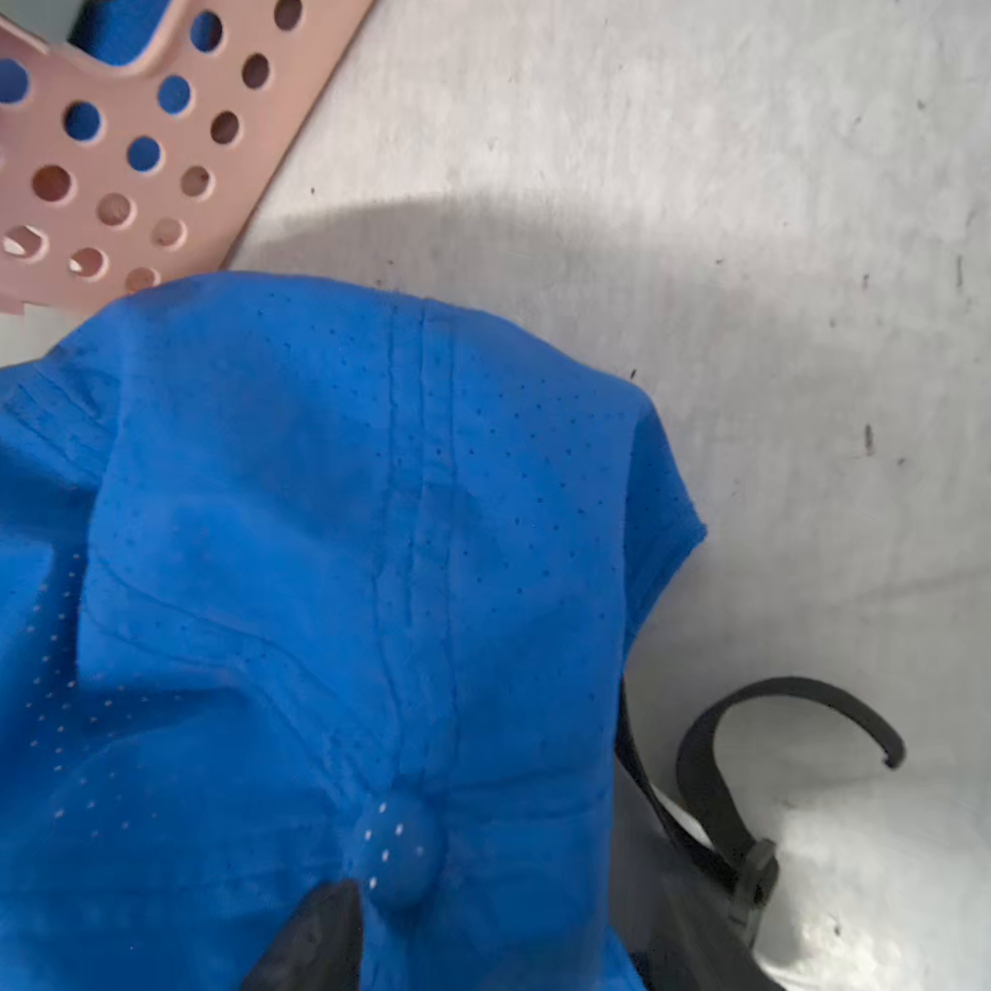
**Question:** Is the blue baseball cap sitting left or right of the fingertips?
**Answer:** left

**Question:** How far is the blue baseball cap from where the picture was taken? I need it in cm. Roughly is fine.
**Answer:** 11

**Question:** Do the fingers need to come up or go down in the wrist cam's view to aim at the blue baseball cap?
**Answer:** up

